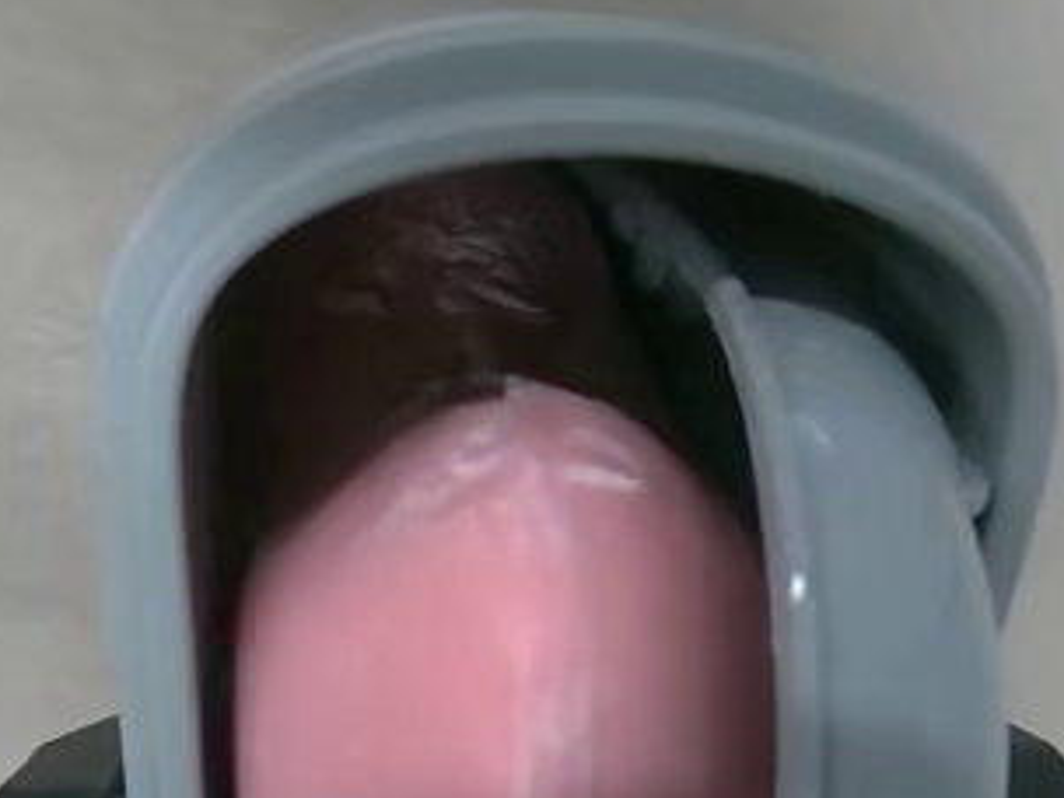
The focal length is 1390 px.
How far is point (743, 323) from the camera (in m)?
0.060
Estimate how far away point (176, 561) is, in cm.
6.4
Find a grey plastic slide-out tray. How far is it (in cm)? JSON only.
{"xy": [792, 218], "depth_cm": 6.8}
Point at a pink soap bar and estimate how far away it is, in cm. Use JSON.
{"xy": [502, 666], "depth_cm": 5.8}
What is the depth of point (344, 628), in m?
0.063
